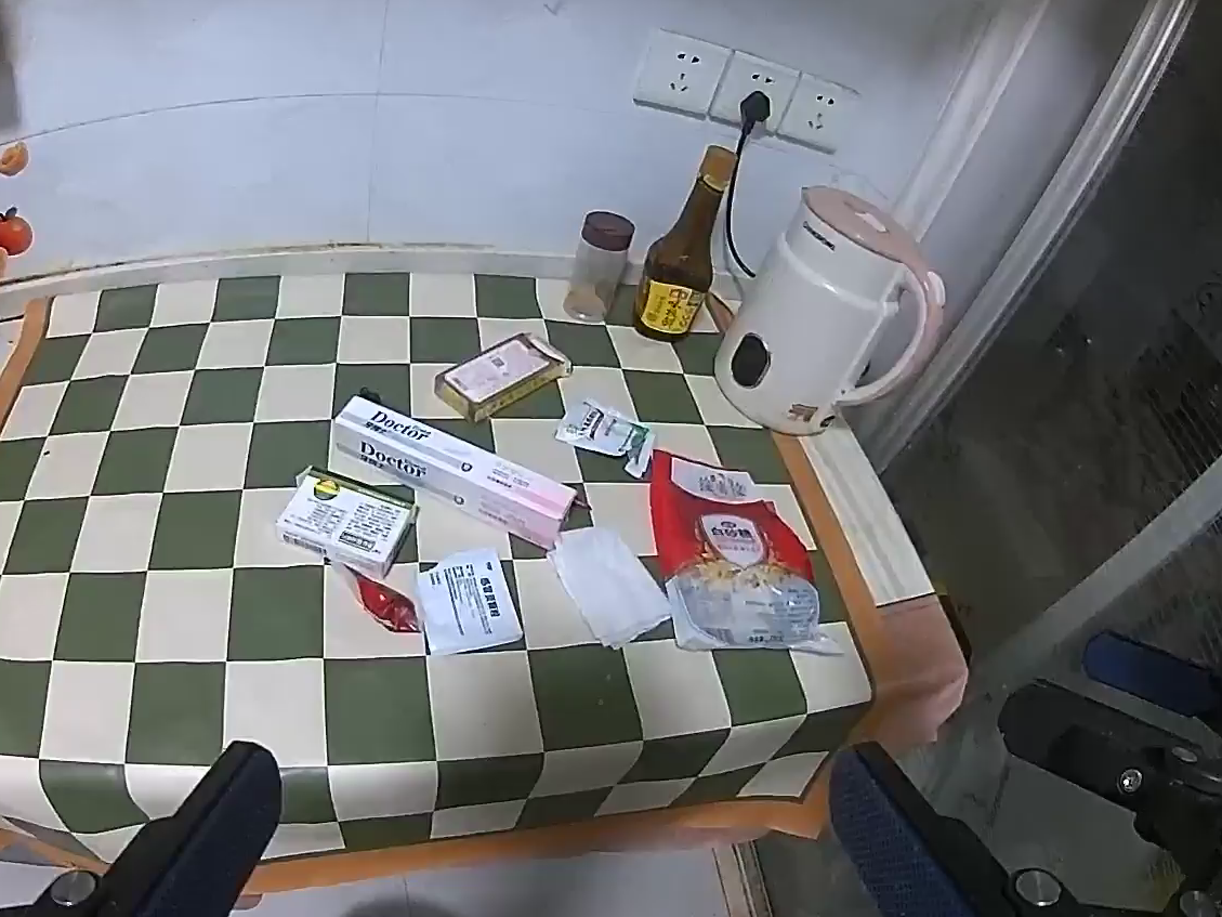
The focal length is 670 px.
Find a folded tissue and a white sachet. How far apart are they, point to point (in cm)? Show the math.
Folded tissue: at (614, 587), depth ≈ 51.5 cm
White sachet: at (470, 600), depth ≈ 48.9 cm
Gap across the image ≈ 10.8 cm
Depth gap = 51.5 - 48.9 = 2.6 cm
Total distance = sqrt(gap across the image^2 + depth gap^2) = sqrt(10.8^2 + 2.6^2) = 11.1 cm
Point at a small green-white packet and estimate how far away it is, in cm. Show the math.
Position in the image: (605, 432)
Edges: (567, 415), (649, 456)
Size in pixels = sqrt((649 - 567)^2 + (456 - 415)^2) = 92 px
Actual size ≈ 8.6 cm
Depth = focal length * actual size / size in pixels = 670 * 8.6 / 92 = 62.6 cm
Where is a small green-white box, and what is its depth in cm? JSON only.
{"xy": [345, 522], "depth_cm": 48.1}
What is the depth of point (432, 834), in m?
0.507
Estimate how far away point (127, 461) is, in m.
0.490
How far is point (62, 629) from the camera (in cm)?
39.8
